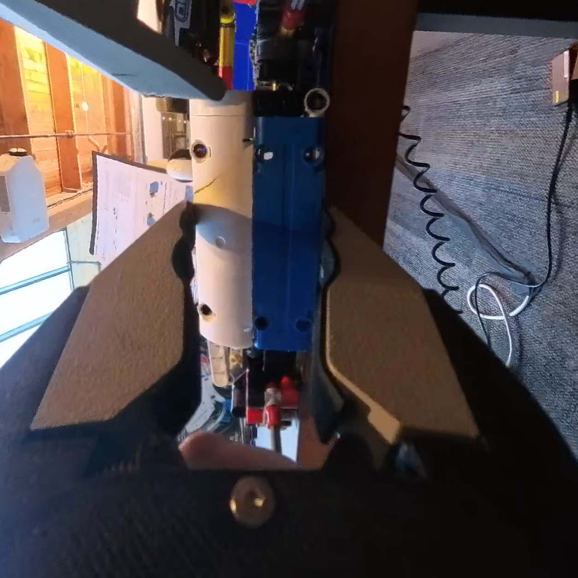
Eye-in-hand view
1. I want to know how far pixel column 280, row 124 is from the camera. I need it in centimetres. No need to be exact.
11 centimetres.
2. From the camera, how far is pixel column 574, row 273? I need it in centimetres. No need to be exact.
86 centimetres.
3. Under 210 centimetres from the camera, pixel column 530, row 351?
Yes.
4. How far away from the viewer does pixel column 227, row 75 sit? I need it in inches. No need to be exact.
6 inches.
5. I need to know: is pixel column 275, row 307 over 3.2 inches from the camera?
Yes.
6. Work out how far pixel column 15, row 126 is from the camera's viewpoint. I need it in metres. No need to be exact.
3.86 metres.
